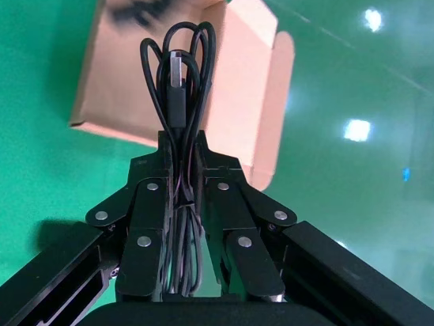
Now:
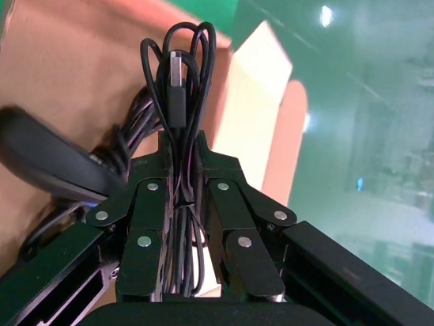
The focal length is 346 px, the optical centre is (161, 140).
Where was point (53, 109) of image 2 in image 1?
[120, 26]
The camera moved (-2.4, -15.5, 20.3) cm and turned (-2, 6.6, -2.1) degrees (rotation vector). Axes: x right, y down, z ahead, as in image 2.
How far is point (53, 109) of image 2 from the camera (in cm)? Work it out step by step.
Same point in image 1: (120, 26)
Lens distortion: small
Without the rotation = (120, 26) rotated by (2, -6.6, 2.1) degrees = (83, 8)
Disparity in y = 8 − 109 = -101 px
Pixels from centre = 8 − 140 = -132 px
Depth = (focal length × move down − pixels from centre × move ahead) ÷ disparity = (346 × (-15.5) − (-132) × 20.3) ÷ (-101) = (-5363 − (-2679.6)) ÷ (-101) = -2683.4 ÷ (-101) = 26.6 cm
